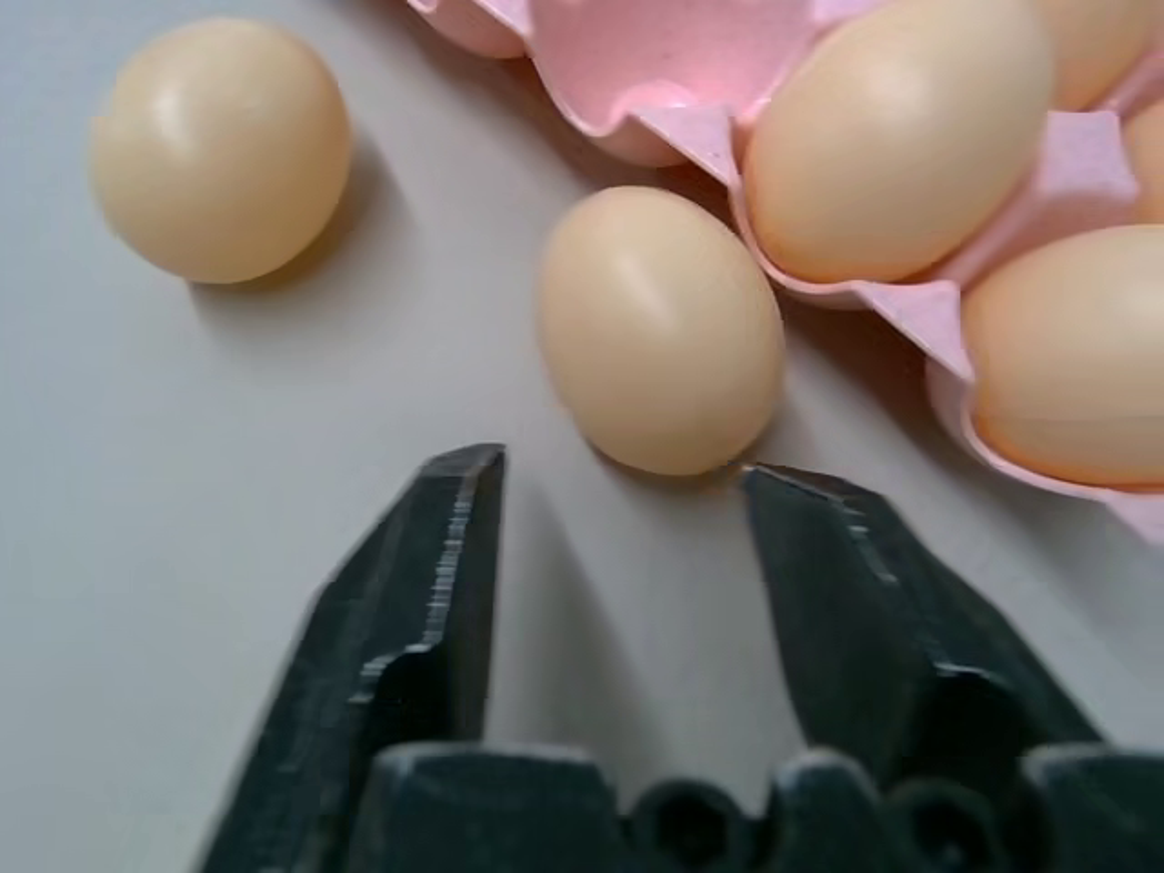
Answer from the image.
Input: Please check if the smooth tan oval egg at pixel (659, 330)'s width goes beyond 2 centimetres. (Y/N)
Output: Y
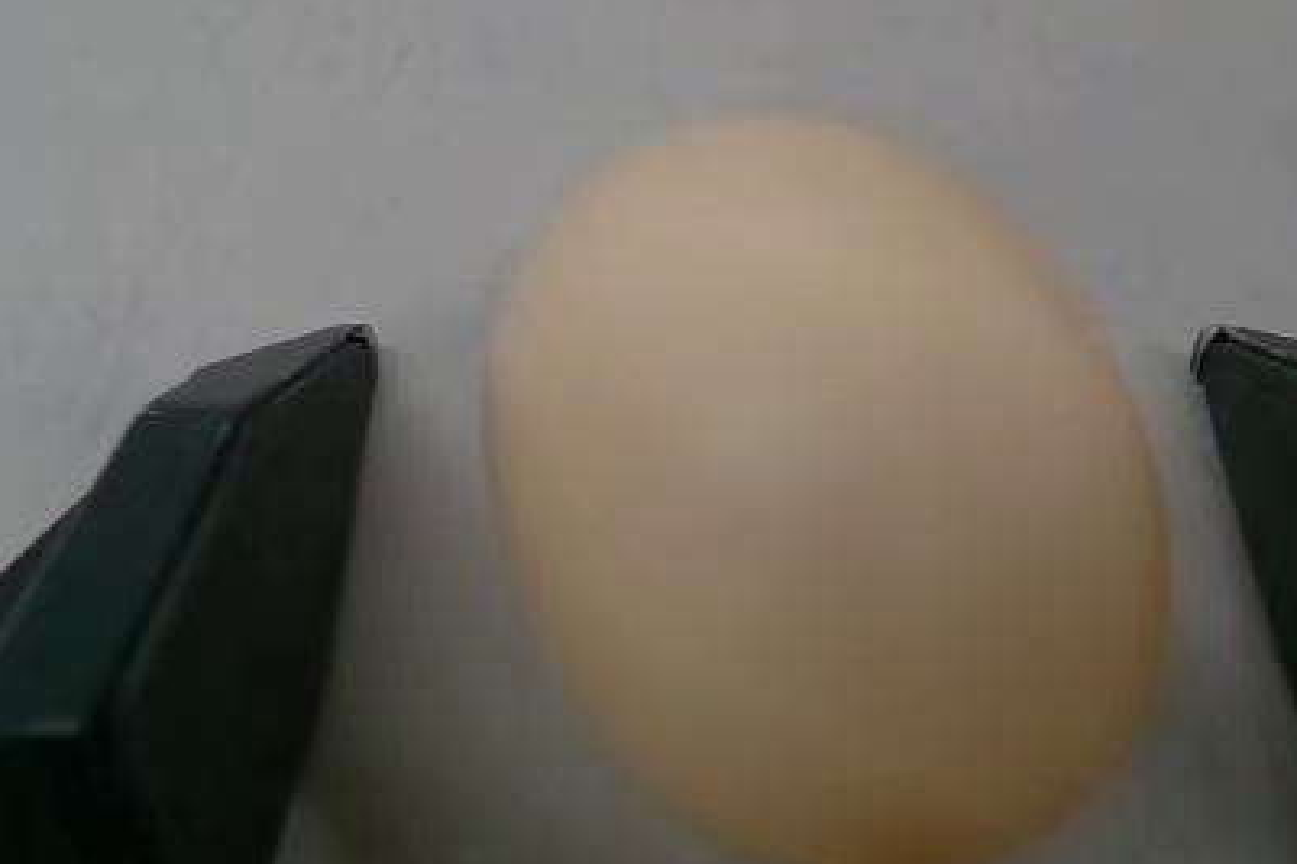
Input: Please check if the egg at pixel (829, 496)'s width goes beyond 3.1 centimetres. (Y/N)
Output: Y
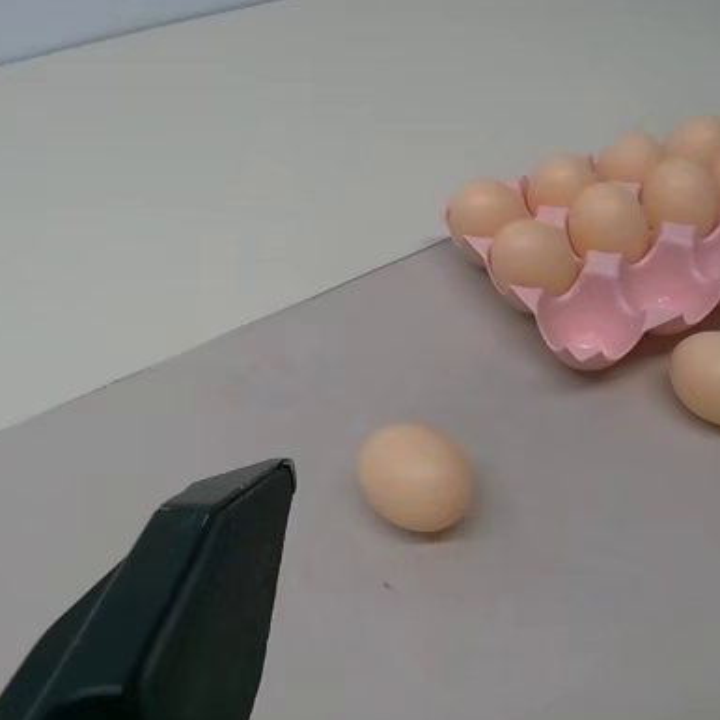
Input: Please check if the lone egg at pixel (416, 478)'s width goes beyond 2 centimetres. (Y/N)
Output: Y
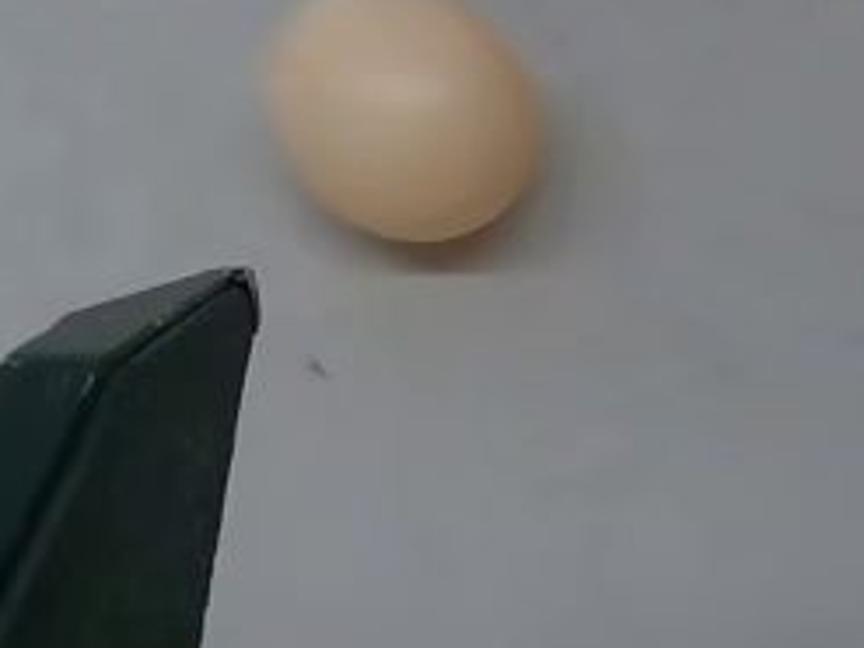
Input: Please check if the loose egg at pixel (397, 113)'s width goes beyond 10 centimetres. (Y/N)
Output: N
